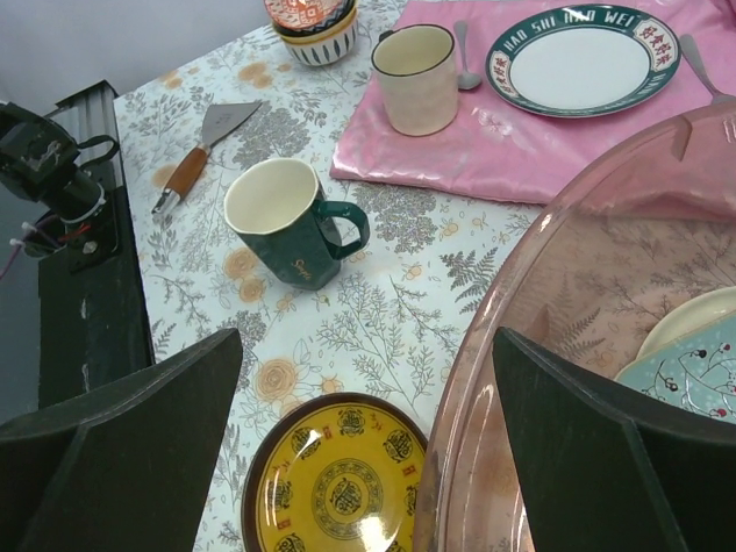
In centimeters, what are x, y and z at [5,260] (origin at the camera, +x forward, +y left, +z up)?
(59.8, 47.9, 2.0)

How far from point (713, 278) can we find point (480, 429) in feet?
0.924

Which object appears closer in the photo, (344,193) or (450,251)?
(450,251)

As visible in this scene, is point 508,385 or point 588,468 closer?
point 588,468

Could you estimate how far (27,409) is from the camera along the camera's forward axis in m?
0.460

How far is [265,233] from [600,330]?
0.277 meters

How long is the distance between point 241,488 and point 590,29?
0.621 m

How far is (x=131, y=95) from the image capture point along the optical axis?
0.750m

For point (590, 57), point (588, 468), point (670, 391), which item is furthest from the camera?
point (590, 57)

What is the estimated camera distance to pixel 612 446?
75 millimetres

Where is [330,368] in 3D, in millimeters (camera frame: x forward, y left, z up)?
(403, 33, -82)

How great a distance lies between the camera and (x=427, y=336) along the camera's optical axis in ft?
1.303

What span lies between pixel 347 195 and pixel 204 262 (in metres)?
0.175

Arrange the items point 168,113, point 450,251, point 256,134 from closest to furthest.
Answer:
point 450,251 → point 256,134 → point 168,113

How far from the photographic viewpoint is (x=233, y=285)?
48.0 cm

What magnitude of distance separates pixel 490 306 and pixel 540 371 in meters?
0.119

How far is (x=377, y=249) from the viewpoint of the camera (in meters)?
0.460

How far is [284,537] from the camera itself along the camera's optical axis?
0.329 meters

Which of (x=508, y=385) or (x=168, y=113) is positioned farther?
(x=168, y=113)

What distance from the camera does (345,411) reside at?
36.2 cm

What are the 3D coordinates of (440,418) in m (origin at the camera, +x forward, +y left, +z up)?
(0.203, -0.032, -0.064)

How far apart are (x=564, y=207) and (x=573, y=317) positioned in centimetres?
16.1

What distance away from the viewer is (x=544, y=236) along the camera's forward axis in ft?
0.784
